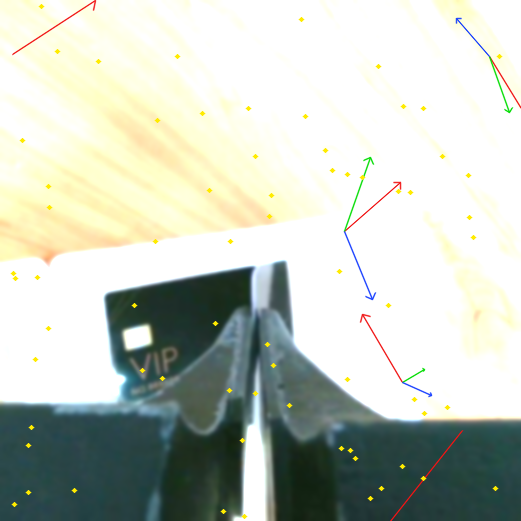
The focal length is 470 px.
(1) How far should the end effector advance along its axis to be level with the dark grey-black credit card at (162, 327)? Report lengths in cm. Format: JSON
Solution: {"estimate_cm": 2.2}
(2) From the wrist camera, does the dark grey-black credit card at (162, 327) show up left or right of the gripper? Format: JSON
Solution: {"estimate": "left"}
